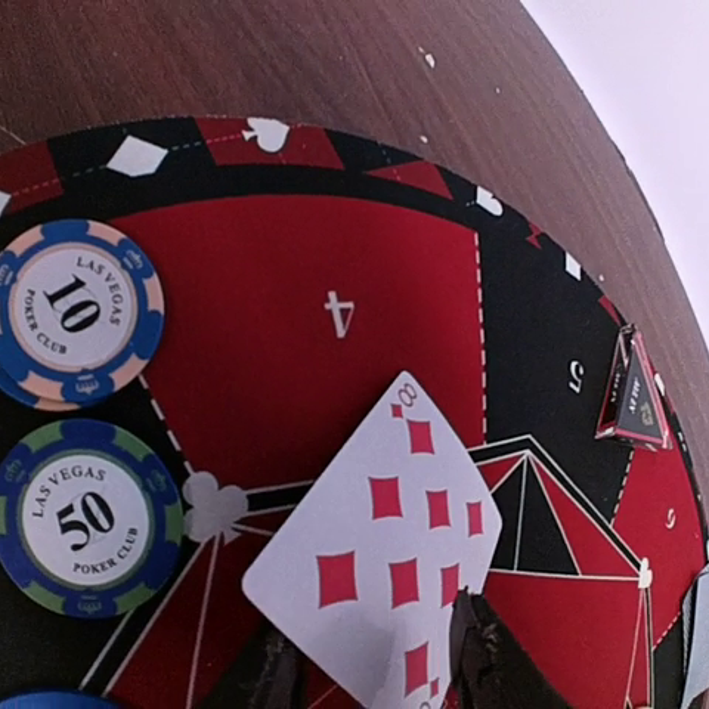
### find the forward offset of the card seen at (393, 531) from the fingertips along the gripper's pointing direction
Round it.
Approx. 1in.

